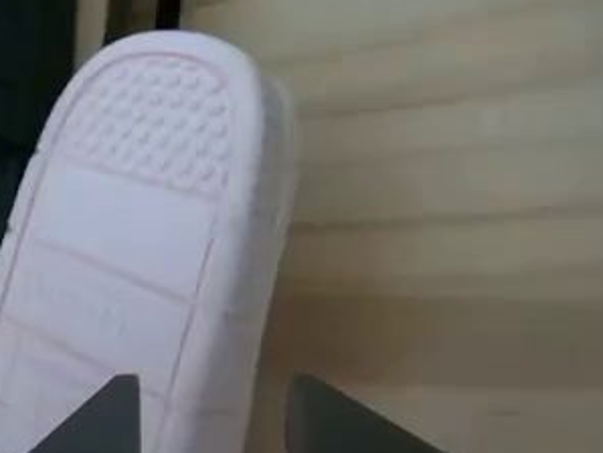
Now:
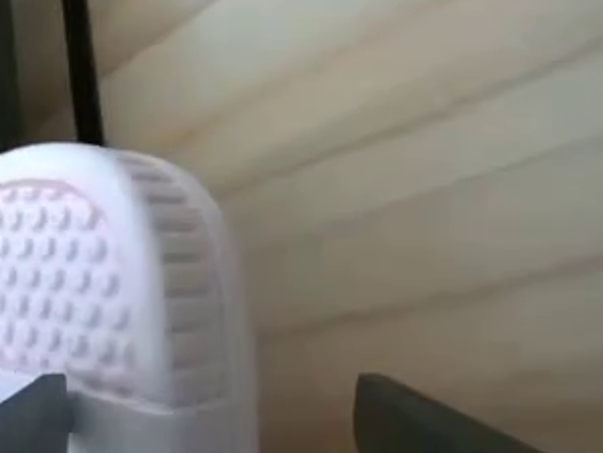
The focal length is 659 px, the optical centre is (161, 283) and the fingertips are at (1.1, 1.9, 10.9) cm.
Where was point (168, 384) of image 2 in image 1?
[247, 199]
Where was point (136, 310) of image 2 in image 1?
[237, 150]
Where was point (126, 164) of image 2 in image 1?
[251, 57]
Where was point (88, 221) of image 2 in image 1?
[213, 88]
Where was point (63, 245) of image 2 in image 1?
[190, 101]
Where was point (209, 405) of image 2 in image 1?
[266, 220]
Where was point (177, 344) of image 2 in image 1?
[258, 176]
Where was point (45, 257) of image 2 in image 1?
[172, 107]
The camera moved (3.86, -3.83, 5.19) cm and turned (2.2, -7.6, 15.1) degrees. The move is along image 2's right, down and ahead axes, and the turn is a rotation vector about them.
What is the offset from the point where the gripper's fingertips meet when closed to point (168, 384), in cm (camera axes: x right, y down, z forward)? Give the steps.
In image 1: (247, 199)
Lens distortion: small
Corrected for the turn = (247, 199) rotated by (-2.2, 7.6, -15.1) degrees = (314, 191)
Parallax in y = 191 - 384 = -193 px
Pixels from centre = 191 - 283 = -92 px
Depth = (focal length × move down - pixels from centre × move ahead) / parallax = (659 × (-3.83) - (-92) × 5.19) / (-193) = (-2523.97 - (-477.48)) / (-193) = -2046.49 / (-193) = 10.6 cm
Right of the camera = (x - centre x) × depth / focal length = (168 - 161) × 10.6 / 659 = 0.1 cm
Down from the camera = (y - centre y) × depth / focal length = (384 - 283) × 10.6 / 659 = 1.6 cm
Offset = (right, down, depth) - fingertips = (0.1, 1.6, 10.6) - (1.1, 1.9, 10.9) = (-1.0, -0.3, -0.3) cm
Between the fingers? yes
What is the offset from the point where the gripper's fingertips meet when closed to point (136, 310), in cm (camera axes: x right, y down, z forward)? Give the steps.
In image 1: (237, 150)
Lens distortion: small
Corrected for the turn = (237, 150) rotated by (-2.2, 7.6, -15.1) degrees = (291, 147)
Parallax in y = 147 - 310 = -163 px
Pixels from centre = 147 - 283 = -136 px
Depth = (focal length × move down - pixels from centre × move ahead) / parallax = (659 × (-3.83) - (-136) × 5.19) / (-163) = (-2523.97 - (-705.84)) / (-163) = -1818.13 / (-163) = 11.2 cm
Right of the camera = (x - centre x) × depth / focal length = (136 - 161) × 11.2 / 659 = -0.4 cm
Down from the camera = (y - centre y) × depth / focal length = (310 - 283) × 11.2 / 659 = 0.5 cm
Offset = (right, down, depth) - fingertips = (-0.4, 0.5, 11.2) - (1.1, 1.9, 10.9) = (-1.5, -1.4, 0.3) cm
Between the fingers? maybe
